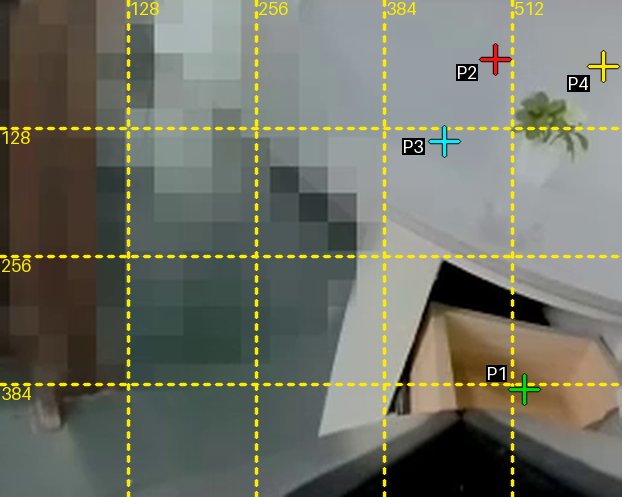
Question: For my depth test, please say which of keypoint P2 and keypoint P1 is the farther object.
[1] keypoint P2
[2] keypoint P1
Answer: [1]

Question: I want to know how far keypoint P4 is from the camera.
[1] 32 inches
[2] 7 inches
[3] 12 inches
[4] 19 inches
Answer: [1]

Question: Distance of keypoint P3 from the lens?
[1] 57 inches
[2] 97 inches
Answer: [1]

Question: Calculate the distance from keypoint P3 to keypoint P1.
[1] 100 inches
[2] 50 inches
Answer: [2]

